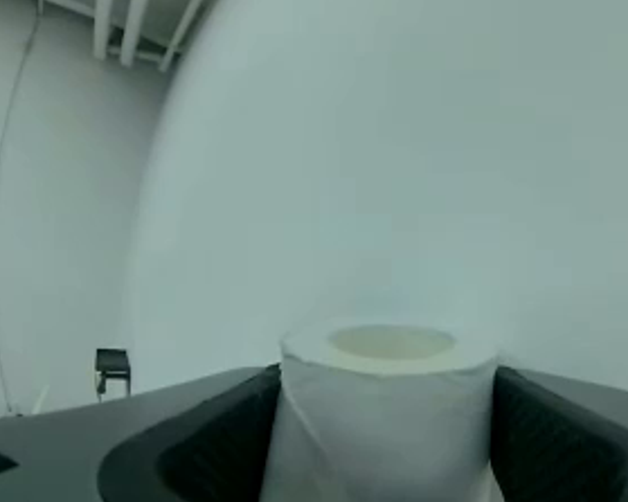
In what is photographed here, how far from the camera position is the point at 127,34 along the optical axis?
5.213 ft

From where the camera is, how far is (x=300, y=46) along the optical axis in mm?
285

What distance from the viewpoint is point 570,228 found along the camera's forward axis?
3.17 inches

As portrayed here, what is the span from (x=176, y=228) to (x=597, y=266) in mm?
616

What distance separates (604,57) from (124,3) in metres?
2.330

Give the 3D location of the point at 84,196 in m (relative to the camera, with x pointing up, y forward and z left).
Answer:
(0.272, 1.826, 1.318)

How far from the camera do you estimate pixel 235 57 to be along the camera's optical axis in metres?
0.523

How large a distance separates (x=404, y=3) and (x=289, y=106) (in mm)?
134

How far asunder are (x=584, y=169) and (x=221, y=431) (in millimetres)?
118

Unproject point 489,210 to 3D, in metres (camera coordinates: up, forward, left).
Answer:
(0.013, 0.106, -0.060)

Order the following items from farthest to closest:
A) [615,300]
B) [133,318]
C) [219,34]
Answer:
[133,318] → [219,34] → [615,300]

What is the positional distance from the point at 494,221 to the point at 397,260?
4.8 centimetres

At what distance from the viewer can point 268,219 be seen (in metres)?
0.264

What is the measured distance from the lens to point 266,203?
0.899ft

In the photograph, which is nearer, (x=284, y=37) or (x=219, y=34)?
(x=284, y=37)

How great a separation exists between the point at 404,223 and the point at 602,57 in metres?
0.099

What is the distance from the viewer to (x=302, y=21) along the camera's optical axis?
0.299 m

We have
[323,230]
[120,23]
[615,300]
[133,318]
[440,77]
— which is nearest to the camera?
[615,300]

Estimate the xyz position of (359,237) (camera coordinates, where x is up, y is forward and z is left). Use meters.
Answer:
(0.006, 0.167, -0.022)

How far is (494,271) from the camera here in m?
0.102

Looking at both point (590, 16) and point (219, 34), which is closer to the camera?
point (590, 16)

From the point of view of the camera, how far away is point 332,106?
0.212 meters

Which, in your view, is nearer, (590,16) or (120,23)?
(590,16)
